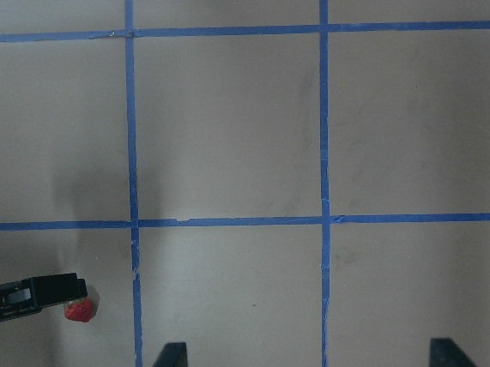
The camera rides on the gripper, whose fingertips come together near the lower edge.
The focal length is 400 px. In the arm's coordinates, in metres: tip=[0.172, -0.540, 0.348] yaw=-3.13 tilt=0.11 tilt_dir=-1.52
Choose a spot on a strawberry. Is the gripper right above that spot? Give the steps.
Strawberry: at (79, 310)
Going straight down, the gripper lands at: (290, 254)
Offset right in the image ≈ -0.260 m
Offset up in the image ≈ -0.060 m
Image right, in the arm's axes = (cos(yaw), sin(yaw)) = (cos(-3.13), sin(-3.13)) = (-1.000, -0.012)
Image up, in the arm's axes = (-sin(yaw), cos(yaw)) = (0.012, -1.000)
Move = offset right · image right + offset up · image up = -0.260 · (-1.000, -0.012) + (-0.060) · (0.012, -1.000) = (0.259, 0.063) m
New position = tip + move = (0.172, -0.540) + (0.259, 0.063) = (0.431, -0.477) m
Length of the move = √(0.259² + 0.063²) = 0.267 m
Lined up (within 0.02 m)? 0.267 ≥ 0.02, so no
